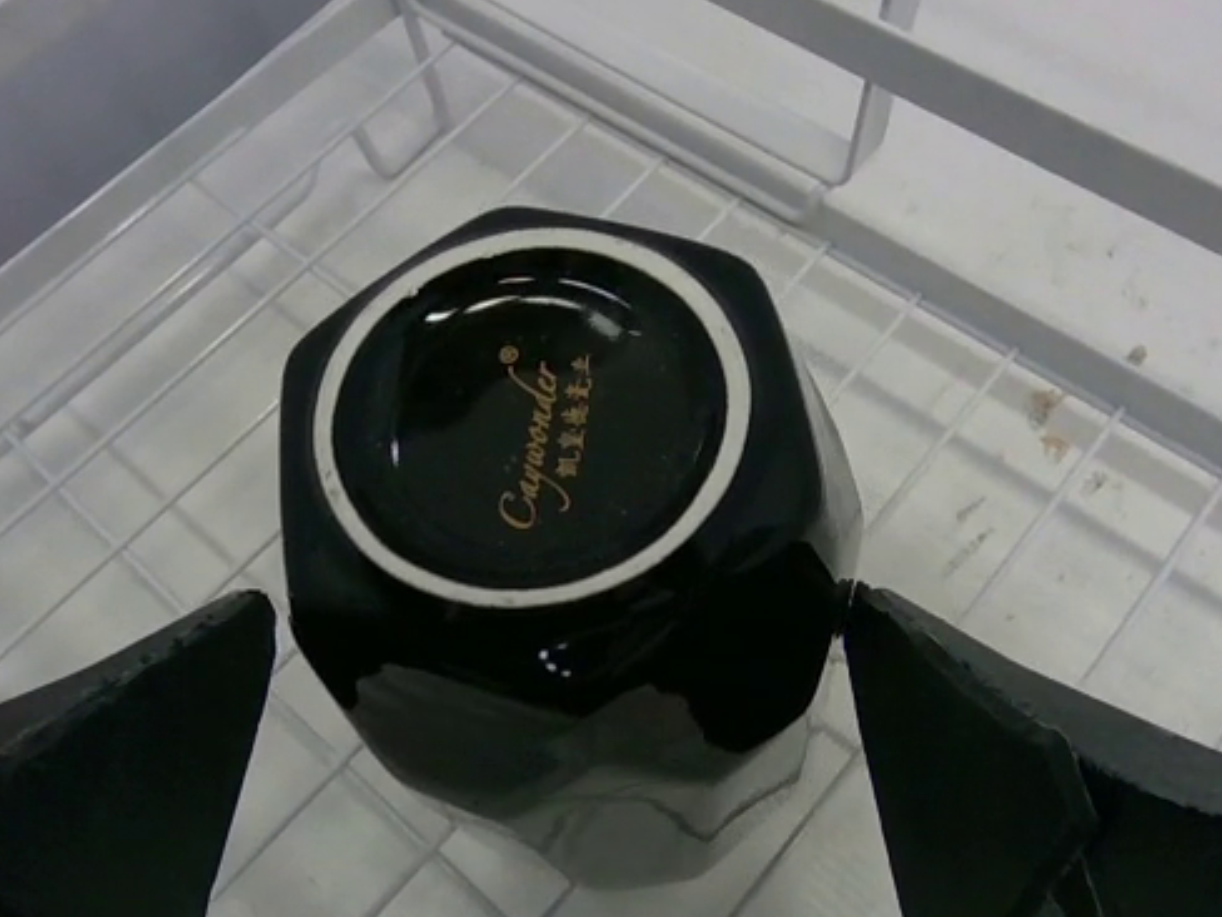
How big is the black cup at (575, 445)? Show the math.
Real span ≈ 7.1 cm
Opposite edges: (482, 820), (630, 227)
Span in the image = sqrt((630 - 482)^2 + (820 - 227)^2) = 611 px
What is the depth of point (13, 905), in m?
0.090
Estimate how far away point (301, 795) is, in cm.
24.6
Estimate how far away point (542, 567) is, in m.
0.093
